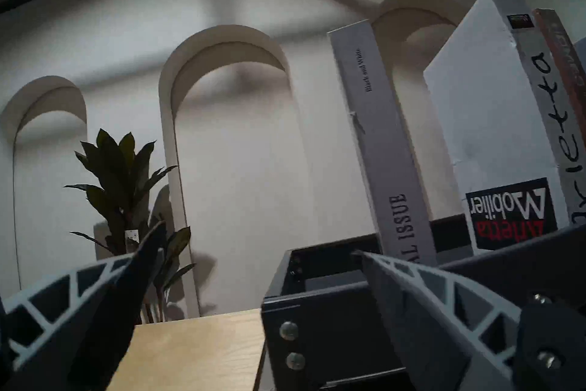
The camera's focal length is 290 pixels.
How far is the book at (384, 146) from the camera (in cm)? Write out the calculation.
Real span ≈ 4.3 cm
Edges: (357, 153), (408, 140)
Span in pixels = √((408 - 357)² + (153 - 140)²) = 53 px
Distance from the camera = focal length × real span / span in pixels = 290 × 4.3 / 53 = 23.5 cm
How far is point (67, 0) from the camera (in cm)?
195.9
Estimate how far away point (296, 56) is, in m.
1.700
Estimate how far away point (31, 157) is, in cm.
195.9
